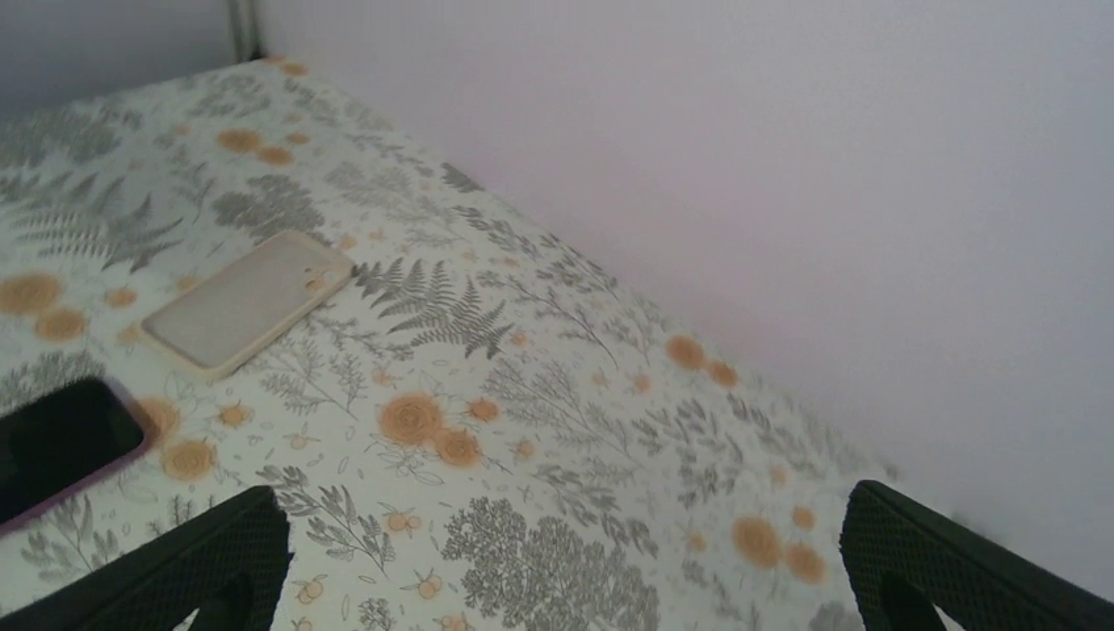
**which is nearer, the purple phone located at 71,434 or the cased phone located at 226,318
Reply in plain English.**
The purple phone sits closer.

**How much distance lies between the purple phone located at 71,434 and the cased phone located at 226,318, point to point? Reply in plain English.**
The distance is about 4.7 in.

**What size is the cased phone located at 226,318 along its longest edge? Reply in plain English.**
It's about 6.0 in long.

